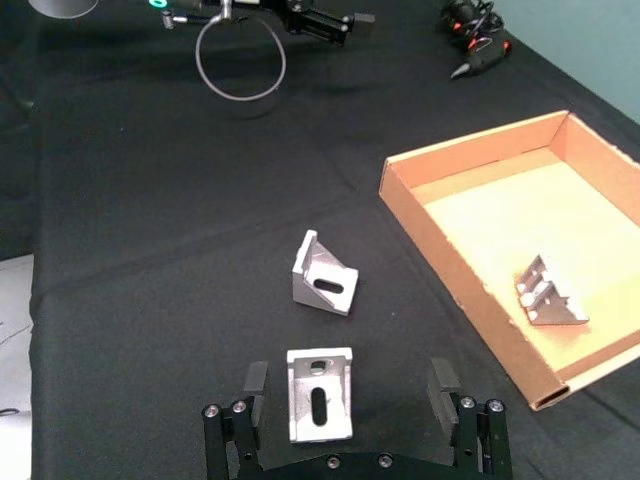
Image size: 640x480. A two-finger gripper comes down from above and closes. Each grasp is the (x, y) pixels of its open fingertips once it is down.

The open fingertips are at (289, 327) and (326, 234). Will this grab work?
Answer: Yes

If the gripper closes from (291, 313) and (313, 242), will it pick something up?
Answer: Yes

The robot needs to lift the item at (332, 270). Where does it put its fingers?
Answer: [[293, 319], [335, 242]]

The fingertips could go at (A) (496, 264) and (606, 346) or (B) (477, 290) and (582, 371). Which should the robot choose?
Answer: A

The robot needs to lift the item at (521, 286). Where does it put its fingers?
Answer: [[500, 260], [581, 350]]

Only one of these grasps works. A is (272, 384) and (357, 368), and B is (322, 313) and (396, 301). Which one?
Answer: A

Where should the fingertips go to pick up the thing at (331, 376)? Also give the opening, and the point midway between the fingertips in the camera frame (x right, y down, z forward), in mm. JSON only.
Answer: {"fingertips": [[269, 403], [368, 395]], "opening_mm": 57, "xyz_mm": [0, 91, 225]}

